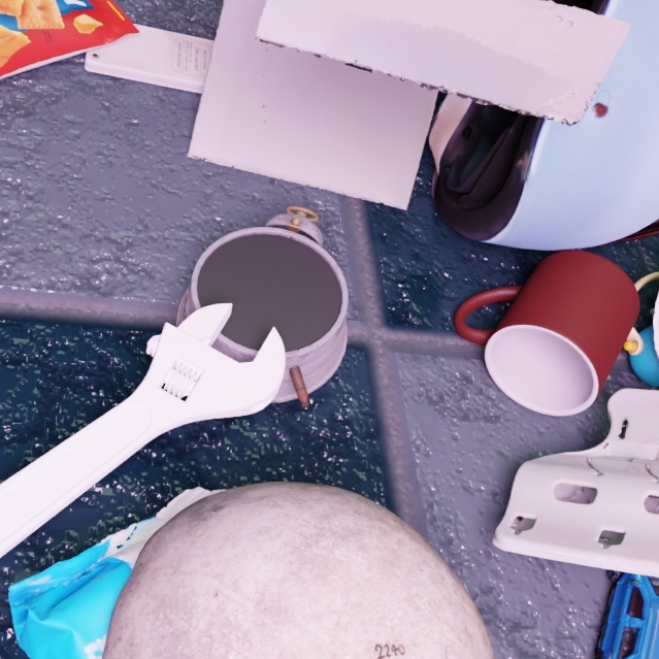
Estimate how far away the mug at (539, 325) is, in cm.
61.7
